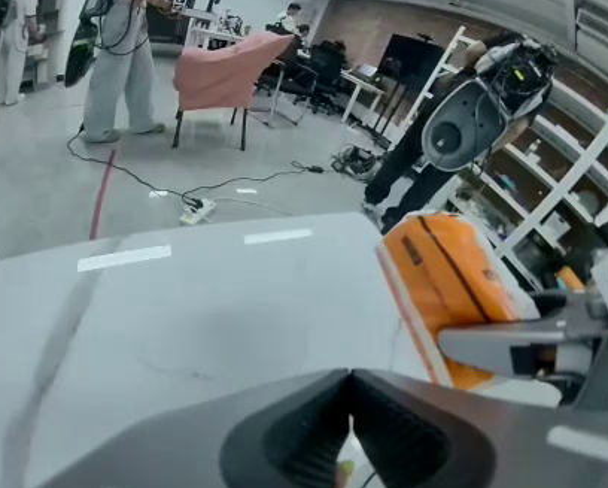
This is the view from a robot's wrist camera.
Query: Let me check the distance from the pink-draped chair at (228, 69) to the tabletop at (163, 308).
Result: 1495 millimeters
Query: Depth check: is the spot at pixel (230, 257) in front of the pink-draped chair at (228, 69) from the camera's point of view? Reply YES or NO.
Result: YES
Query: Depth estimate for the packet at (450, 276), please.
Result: 140 millimeters
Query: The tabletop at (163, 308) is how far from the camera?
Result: 315 millimeters
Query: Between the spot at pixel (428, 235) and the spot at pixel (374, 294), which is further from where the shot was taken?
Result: The spot at pixel (374, 294)
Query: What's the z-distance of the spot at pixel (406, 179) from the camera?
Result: 2430 millimeters
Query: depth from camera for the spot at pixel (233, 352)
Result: 301 millimeters
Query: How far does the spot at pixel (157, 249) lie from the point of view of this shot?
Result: 380 millimeters
